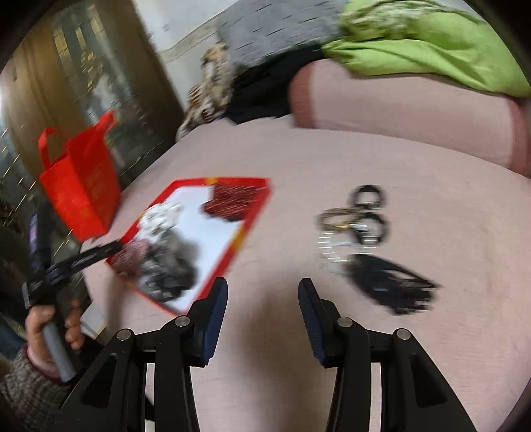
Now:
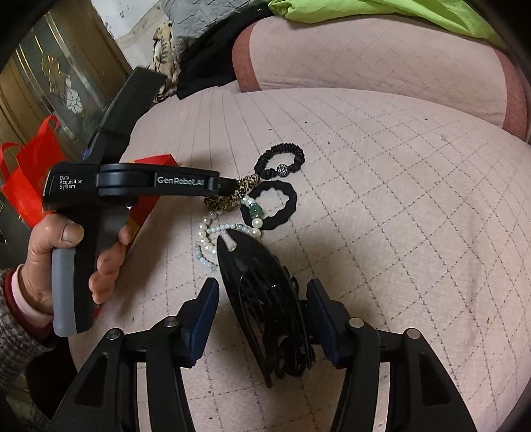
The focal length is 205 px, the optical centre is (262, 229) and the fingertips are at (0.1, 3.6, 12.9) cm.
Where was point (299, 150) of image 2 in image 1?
[380, 191]
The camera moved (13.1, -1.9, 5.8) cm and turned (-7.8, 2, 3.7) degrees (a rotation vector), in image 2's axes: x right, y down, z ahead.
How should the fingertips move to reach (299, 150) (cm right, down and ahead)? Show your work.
Match in image 1: (380, 191)
Lens distortion: too large to triangulate
Depth by eye ≈ 21.7 cm
Right of the camera ≈ 4.3 cm
Down from the camera ≈ -9.0 cm
From the fingertips = (right, down, depth) − fingertips = (4.3, -9.0, 21.7) − (0.1, 3.6, 12.9) = (4.2, -12.6, 8.8) cm
Between the fingers? no
